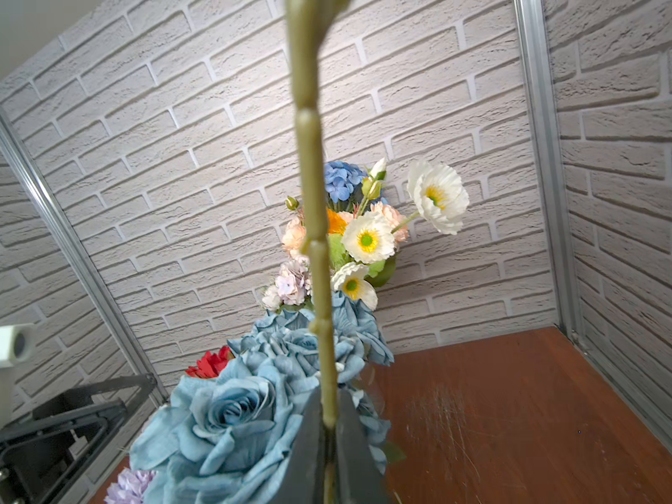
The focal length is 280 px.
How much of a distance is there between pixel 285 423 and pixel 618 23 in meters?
0.544

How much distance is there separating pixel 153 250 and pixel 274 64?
57.4 cm

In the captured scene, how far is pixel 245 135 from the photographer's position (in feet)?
2.118

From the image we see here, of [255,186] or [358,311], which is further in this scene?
[255,186]

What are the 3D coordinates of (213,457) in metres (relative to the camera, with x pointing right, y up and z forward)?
(-0.057, -0.090, 0.133)

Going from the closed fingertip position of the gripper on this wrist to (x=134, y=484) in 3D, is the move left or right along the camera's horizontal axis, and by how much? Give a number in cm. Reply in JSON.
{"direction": "left", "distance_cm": 13.9}

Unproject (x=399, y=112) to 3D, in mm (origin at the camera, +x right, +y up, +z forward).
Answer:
(131, 272, 587)

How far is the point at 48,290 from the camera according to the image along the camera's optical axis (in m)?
0.743

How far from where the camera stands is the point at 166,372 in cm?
95.0

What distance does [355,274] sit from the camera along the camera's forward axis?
0.954 ft

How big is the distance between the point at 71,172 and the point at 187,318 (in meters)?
0.484

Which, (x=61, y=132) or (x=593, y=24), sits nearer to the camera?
(x=593, y=24)

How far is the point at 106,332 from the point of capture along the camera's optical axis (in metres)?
0.858

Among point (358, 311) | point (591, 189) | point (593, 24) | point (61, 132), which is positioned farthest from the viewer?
point (61, 132)

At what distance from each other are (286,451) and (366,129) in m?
0.585

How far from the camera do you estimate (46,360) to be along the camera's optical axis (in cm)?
70.5

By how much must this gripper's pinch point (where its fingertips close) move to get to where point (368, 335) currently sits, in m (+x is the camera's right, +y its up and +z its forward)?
(0.032, -0.020, 0.155)

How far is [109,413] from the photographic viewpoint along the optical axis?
21.3 cm

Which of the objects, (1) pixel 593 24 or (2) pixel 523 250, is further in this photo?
(2) pixel 523 250

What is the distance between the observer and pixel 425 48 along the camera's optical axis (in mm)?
542

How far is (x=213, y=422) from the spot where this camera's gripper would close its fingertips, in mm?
85

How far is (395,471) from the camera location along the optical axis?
0.492m

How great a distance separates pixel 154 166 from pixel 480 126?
76.5cm

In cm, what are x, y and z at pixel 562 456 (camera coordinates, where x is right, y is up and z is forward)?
(33.5, -28.3, 43.4)

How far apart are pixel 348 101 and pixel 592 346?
70.7cm

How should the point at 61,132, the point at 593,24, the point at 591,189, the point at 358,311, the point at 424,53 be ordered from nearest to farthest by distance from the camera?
1. the point at 358,311
2. the point at 593,24
3. the point at 591,189
4. the point at 424,53
5. the point at 61,132

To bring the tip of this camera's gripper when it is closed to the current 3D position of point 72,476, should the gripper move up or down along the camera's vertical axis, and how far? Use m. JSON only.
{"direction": "down", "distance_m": 0.098}
